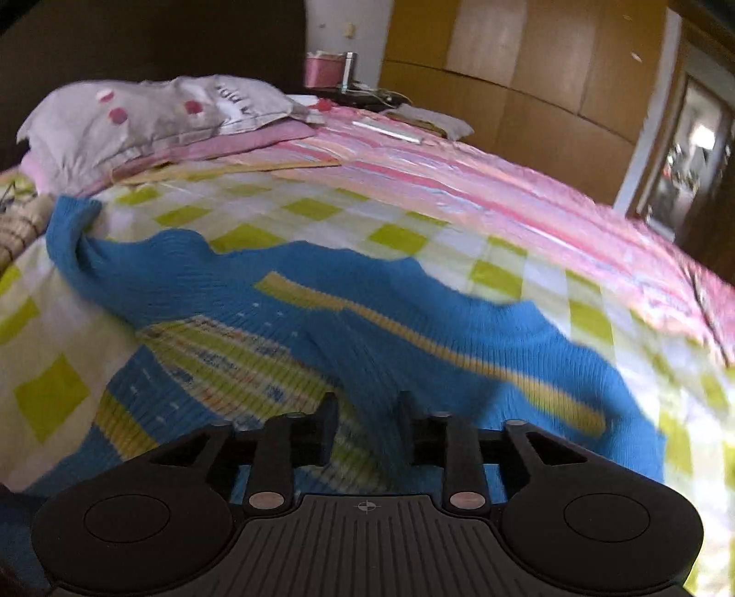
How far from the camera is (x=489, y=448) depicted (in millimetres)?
85

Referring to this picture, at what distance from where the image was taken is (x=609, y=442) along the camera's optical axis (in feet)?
0.601

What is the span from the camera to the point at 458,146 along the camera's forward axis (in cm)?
94.7

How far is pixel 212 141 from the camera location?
1.791 ft

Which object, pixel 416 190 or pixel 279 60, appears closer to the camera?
pixel 416 190

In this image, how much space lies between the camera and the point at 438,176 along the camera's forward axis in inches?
24.62

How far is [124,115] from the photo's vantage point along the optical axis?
0.374 metres

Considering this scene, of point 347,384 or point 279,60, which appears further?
point 279,60

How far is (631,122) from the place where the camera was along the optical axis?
1.288 meters

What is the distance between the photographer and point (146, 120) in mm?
409

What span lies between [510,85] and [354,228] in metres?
1.904

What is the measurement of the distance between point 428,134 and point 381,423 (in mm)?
1082

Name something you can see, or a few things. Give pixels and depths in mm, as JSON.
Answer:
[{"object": "wardrobe", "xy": [527, 69], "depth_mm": 1425}, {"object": "grey pillow", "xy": [138, 120], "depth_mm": 396}]

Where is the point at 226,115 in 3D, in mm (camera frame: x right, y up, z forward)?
(-287, 410, 567)

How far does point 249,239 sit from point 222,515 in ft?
0.976

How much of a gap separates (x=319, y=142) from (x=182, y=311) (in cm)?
63.5

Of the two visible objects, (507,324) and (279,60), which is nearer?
(507,324)

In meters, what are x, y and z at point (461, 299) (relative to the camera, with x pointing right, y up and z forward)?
(0.077, 0.015, 0.276)
